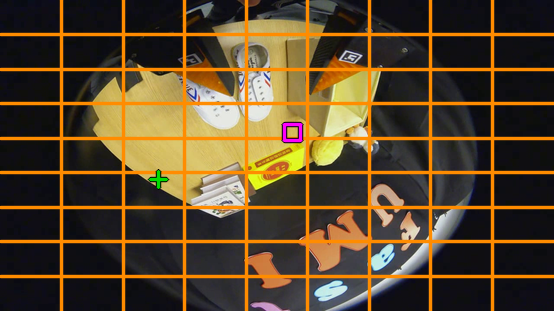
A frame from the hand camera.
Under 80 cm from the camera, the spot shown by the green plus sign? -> yes
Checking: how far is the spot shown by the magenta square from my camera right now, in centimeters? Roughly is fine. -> 52 cm
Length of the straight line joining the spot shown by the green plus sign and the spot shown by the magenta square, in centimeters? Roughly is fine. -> 54 cm
